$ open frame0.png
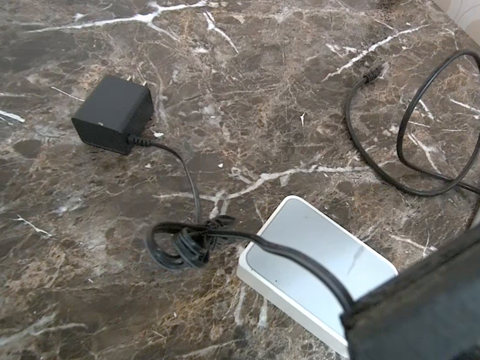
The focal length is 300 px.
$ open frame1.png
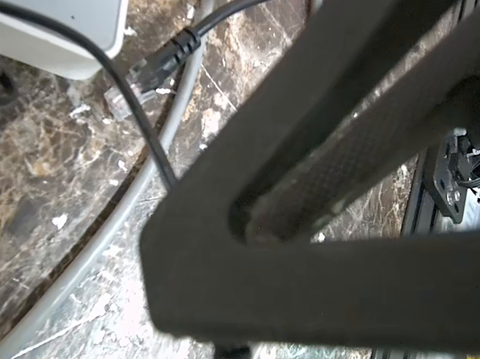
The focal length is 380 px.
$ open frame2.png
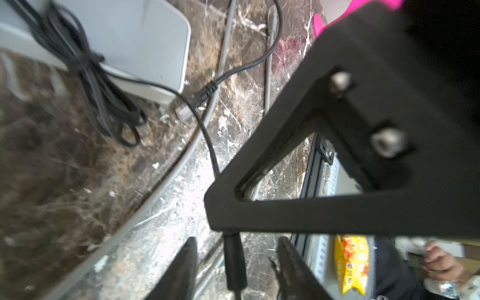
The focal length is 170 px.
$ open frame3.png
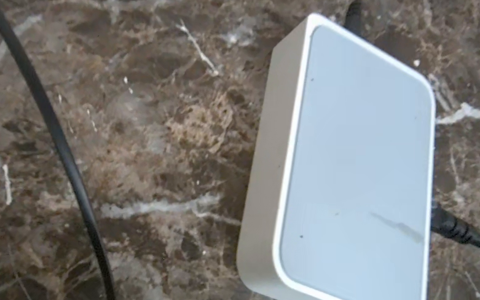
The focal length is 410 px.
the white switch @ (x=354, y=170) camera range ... 17.3 cm.
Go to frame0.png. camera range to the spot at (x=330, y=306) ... 18.3 cm.
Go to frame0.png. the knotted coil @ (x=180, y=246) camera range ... 20.9 cm.
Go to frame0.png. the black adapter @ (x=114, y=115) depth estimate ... 24.8 cm.
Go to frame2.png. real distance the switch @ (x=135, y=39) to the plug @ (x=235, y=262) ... 14.2 cm.
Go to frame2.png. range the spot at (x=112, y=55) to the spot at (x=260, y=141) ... 11.1 cm.
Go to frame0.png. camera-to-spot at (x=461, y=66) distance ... 40.7 cm.
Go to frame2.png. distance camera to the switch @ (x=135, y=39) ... 11.7 cm.
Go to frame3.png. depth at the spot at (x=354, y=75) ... 18.8 cm.
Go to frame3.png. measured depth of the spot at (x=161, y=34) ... 17.0 cm.
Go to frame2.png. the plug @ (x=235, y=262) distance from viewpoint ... 6.4 cm.
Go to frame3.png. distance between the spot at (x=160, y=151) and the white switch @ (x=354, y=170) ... 7.3 cm.
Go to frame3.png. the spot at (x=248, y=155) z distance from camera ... 17.7 cm.
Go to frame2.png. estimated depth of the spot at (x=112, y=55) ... 10.7 cm.
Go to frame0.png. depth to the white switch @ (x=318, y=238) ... 20.9 cm.
